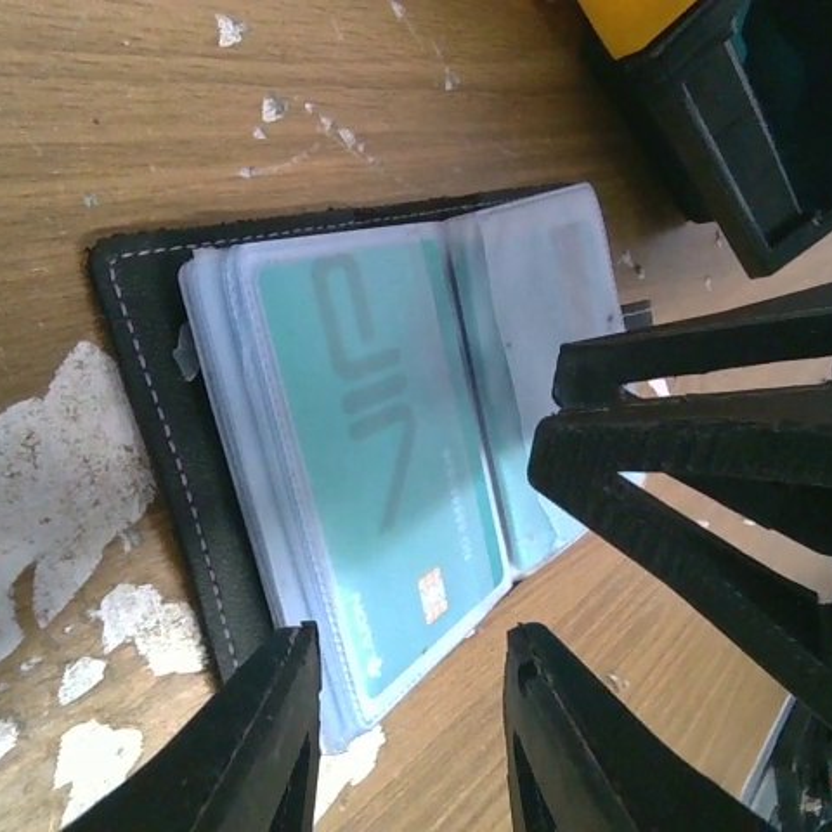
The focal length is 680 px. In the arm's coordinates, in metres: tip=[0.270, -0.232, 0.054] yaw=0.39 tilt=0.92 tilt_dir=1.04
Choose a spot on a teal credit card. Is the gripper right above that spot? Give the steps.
Teal credit card: at (361, 321)
Where the gripper would land: (249, 621)
Gap right in the image ≈ 0.020 m
Gap up in the image ≈ 0.057 m
Image right, in the arm's axes = (cos(yaw), sin(yaw)) = (cos(0.39), sin(0.39)) = (0.925, 0.380)
Image up, in the arm's axes = (-sin(yaw), cos(yaw)) = (-0.380, 0.925)
Move = gap right × image right + gap up × image up = 0.020 × (0.925, 0.380) + 0.057 × (-0.380, 0.925) = (-0.003, 0.060) m
Goal = tip + move = (0.270, -0.232) + (-0.003, 0.060) = (0.267, -0.172) m
Length of the move = √((-0.003)² + 0.060²) = 0.060 m
Lined up (within 0.02 m)? 0.060 ≥ 0.02, so no
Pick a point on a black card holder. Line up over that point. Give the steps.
Black card holder: at (134, 267)
Where the gripper would land: (249, 621)
Gap right in the image ≈ -0.022 m
Gap up in the image ≈ 0.061 m
Image right, in the arm's axes = (cos(yaw), sin(yaw)) = (cos(0.39), sin(0.39)) = (0.925, 0.380)
Image up, in the arm's axes = (-sin(yaw), cos(yaw)) = (-0.380, 0.925)
Move = gap right × image right + gap up × image up = -0.022 × (0.925, 0.380) + 0.061 × (-0.380, 0.925) = (-0.044, 0.048) m
Goal = tip + move = (0.270, -0.232) + (-0.044, 0.048) = (0.226, -0.184) m
Length of the move = √((-0.044)² + 0.048²) = 0.065 m
Lined up before the move (within 0.02 m)? 0.065 ≥ 0.02, so no
